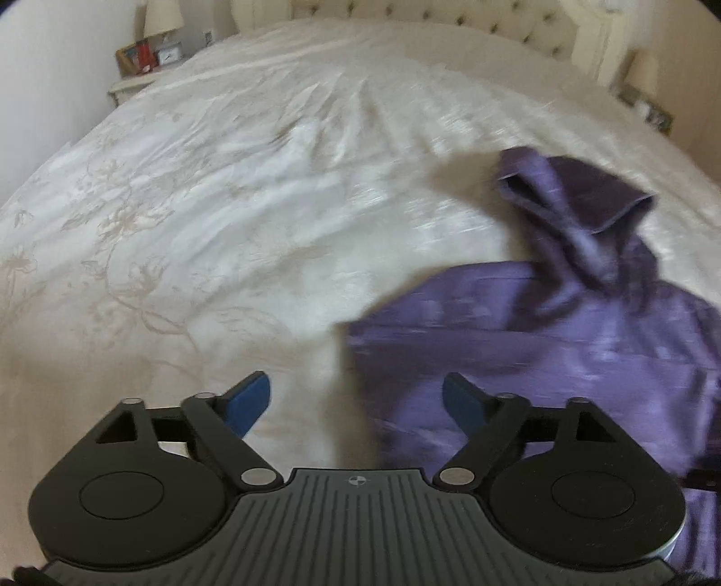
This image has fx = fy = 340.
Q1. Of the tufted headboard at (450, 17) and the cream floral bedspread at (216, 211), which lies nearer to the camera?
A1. the cream floral bedspread

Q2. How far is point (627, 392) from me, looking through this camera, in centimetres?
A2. approximately 17.7 cm

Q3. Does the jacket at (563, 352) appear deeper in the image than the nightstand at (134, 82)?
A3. nope

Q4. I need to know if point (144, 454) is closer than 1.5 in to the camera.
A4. nope

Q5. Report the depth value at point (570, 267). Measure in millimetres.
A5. approximately 258 mm

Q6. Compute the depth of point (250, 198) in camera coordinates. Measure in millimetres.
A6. approximately 294 mm

